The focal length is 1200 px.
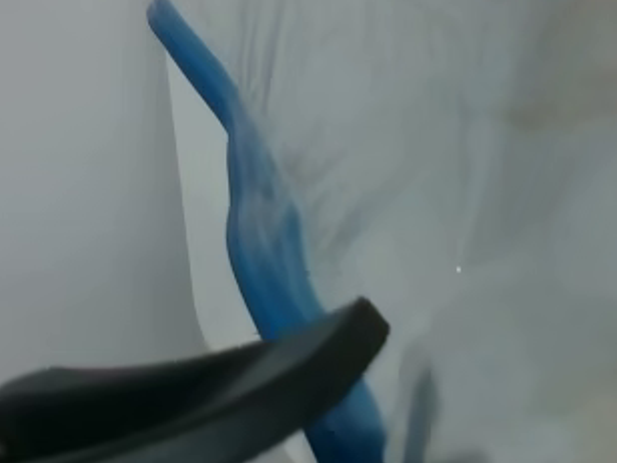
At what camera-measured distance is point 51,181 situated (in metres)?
0.790

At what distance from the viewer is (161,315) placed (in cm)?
85.8

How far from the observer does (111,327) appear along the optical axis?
85.2 cm

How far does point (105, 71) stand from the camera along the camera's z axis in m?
0.769

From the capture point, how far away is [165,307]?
85.5 cm

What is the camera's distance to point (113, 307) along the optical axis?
0.844m

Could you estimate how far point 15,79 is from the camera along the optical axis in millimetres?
756

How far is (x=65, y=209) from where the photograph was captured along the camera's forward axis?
2.627ft
